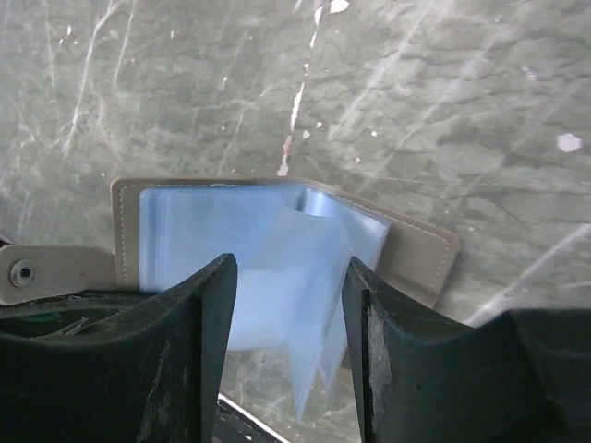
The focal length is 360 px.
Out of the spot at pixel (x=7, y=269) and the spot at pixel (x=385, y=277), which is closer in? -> The spot at pixel (x=7, y=269)
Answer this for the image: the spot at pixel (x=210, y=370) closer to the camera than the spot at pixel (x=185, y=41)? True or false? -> True
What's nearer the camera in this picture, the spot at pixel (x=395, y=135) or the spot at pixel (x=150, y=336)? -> The spot at pixel (x=150, y=336)
